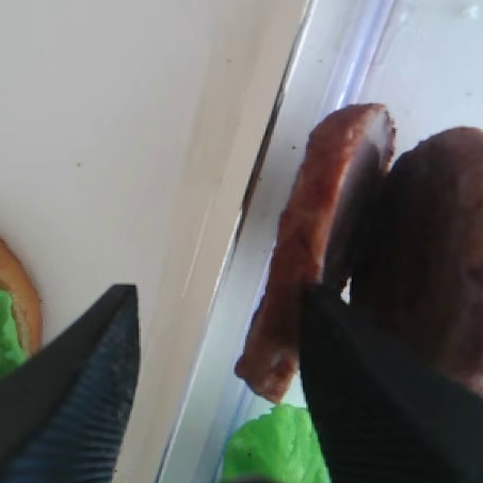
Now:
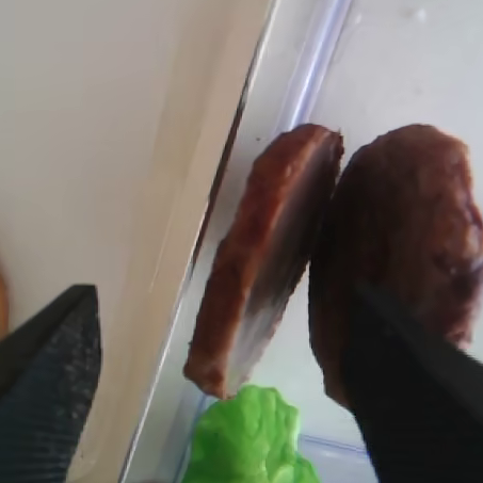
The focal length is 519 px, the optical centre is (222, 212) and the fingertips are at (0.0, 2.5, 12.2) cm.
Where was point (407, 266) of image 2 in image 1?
[443, 279]
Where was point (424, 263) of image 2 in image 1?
[461, 278]
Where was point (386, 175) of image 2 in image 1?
[426, 182]
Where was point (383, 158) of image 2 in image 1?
[424, 163]
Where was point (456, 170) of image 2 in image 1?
out of view
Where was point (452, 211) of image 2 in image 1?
out of view
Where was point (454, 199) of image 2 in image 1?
out of view
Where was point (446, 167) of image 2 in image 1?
out of view
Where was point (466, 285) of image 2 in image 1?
out of view
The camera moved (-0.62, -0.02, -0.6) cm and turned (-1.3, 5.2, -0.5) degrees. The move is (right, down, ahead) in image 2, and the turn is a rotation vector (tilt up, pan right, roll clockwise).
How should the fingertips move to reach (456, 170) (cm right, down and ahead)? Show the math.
In image 1: out of view, so can't triangulate
Depth by eye ≈ 13.5 cm
Right of the camera = (x - centre x) × depth / focal length = (456 - 222) × 13.5 / 519 = 6.1 cm
Down from the camera = (y - centre y) × depth / focal length = (170 - 212) × 13.5 / 519 = -1.1 cm
From the fingertips = (right, down, depth) - fingertips = (6.1, -1.1, 13.5) - (0.0, 2.5, 12.2) = (6.1, -3.6, 1.3) cm
If I closed now, would that point be between the fingertips? no
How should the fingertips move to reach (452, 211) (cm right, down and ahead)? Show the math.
In image 1: out of view, so can't triangulate
Depth by eye ≈ 12.7 cm
Right of the camera = (x - centre x) × depth / focal length = (452 - 222) × 12.7 / 519 = 5.6 cm
Down from the camera = (y - centre y) × depth / focal length = (211 - 212) × 12.7 / 519 = 0.0 cm
From the fingertips = (right, down, depth) - fingertips = (5.6, 0.0, 12.7) - (0.0, 2.5, 12.2) = (5.6, -2.5, 0.5) cm
If I closed now, would that point be between the fingertips? no
